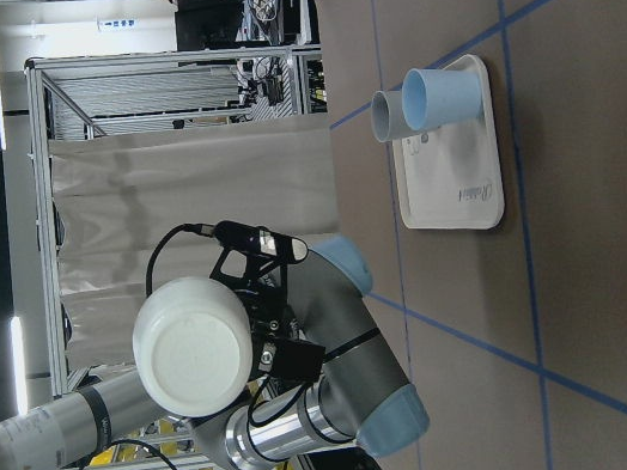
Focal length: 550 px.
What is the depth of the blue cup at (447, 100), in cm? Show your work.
True size ≈ 9.6 cm
Edges: (402, 100), (481, 100)
Size in pixels = 481 - 402 = 79 px
Distance from the camera = focal length × true size / size in pixels = 550 × 9.6 / 79 = 66.8 cm
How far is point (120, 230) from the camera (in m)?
1.967
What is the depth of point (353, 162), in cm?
125.0
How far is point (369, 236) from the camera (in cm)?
118.2
